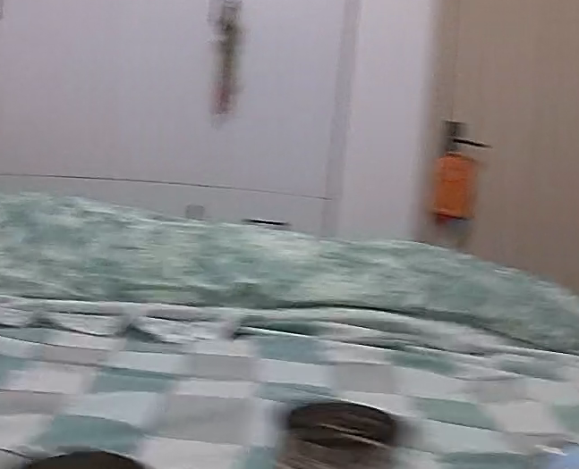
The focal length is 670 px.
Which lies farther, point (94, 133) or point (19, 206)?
point (94, 133)

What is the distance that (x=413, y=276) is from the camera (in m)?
1.192

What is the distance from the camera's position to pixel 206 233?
4.144 ft

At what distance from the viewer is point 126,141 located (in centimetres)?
227.3

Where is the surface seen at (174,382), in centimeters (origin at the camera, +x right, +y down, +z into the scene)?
(-13.9, 17.8, 78.8)

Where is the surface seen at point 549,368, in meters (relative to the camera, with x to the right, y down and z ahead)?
(0.438, 0.211, 1.051)

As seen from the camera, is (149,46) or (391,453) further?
(149,46)

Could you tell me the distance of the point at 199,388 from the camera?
0.778m

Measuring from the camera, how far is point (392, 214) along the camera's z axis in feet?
7.763

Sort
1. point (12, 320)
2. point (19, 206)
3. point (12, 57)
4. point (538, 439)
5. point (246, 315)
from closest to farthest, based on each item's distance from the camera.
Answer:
point (538, 439), point (12, 320), point (246, 315), point (19, 206), point (12, 57)

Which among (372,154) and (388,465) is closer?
(388,465)

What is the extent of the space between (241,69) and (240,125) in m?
0.202

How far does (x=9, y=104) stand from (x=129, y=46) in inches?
18.65

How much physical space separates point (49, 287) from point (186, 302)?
9.68 inches

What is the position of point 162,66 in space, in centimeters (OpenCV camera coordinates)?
(-43.2, -59.9, 227.1)

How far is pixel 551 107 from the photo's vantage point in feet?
7.884

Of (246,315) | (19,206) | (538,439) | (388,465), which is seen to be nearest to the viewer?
(388,465)

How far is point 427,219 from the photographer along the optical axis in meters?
2.378

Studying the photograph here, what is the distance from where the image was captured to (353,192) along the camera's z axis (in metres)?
2.348

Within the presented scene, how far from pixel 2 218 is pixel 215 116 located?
115.6 centimetres

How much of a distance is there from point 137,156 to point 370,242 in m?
1.195

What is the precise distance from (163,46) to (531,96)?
4.414 feet

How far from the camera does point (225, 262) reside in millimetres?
1181
